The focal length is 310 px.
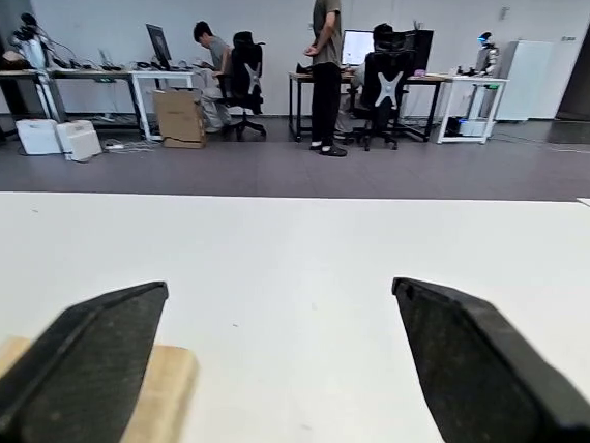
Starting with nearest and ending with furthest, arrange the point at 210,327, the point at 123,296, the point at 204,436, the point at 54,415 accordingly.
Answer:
the point at 54,415 < the point at 123,296 < the point at 204,436 < the point at 210,327

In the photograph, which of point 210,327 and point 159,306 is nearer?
point 159,306

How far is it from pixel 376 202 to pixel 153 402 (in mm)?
301

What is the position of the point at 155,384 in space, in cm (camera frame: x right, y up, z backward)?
(-6.8, -8.0, -14.7)

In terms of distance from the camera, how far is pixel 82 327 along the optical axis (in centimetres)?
5.9

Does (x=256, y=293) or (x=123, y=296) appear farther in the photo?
(x=256, y=293)

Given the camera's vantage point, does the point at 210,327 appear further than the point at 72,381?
Yes

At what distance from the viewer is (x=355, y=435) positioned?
140 mm

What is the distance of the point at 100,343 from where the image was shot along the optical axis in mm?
63

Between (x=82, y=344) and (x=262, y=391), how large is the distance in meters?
0.123

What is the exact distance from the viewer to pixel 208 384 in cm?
16.2

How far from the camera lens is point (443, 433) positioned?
6.7 cm

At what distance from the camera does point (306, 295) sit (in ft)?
0.739

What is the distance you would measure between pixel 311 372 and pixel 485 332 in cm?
13.0

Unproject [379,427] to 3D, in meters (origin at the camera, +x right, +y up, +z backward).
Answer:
(0.041, -0.099, -0.142)

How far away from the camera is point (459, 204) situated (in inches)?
14.60

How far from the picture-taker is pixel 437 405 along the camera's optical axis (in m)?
0.070

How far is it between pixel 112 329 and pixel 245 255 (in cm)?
20.4

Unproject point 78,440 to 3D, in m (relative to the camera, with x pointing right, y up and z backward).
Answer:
(-0.040, -0.040, -0.053)

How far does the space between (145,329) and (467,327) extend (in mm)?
79

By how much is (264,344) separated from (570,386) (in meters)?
0.159

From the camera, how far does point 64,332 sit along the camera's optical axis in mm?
58

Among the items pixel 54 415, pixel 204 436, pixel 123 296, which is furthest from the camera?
pixel 204 436
